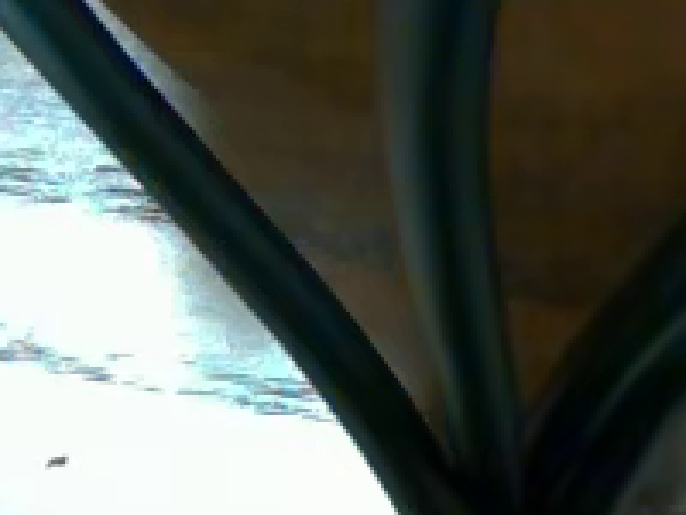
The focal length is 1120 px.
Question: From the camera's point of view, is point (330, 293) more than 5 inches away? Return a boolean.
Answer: false

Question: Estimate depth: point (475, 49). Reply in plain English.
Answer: Somewhere near 2.8 inches.

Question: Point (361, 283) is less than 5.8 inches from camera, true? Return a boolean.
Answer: true

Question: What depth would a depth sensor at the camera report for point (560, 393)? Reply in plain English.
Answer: I'd say 3.3 inches.

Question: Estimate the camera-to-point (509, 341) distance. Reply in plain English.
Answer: Point (509, 341) sits about 3.2 inches away.

